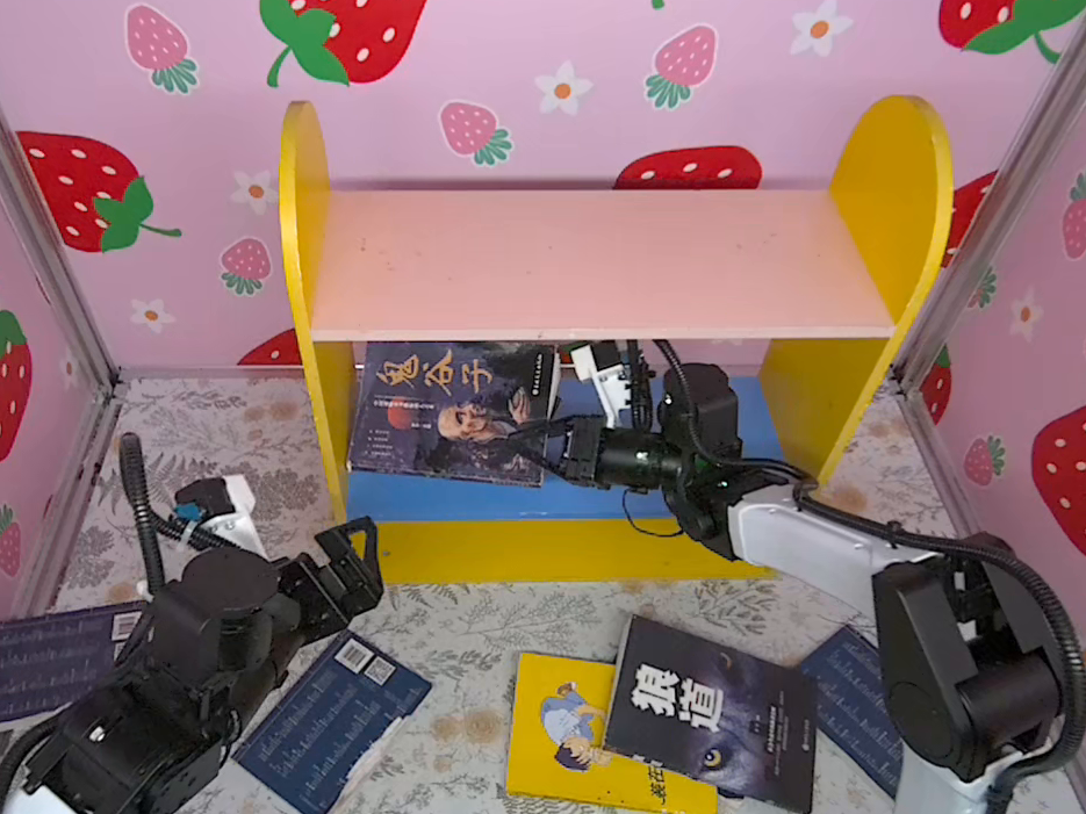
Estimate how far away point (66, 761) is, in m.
0.481
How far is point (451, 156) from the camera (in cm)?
102.5
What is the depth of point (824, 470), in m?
0.855
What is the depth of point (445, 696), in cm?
93.0
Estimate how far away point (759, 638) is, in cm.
97.3
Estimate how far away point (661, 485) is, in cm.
81.0
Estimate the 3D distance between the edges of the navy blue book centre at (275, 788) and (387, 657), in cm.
17.6
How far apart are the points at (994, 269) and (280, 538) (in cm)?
98.2
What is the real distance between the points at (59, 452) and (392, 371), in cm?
57.0
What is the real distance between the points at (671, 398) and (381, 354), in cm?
33.0
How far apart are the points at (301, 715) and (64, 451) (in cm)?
56.5
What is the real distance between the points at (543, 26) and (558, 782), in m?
0.796
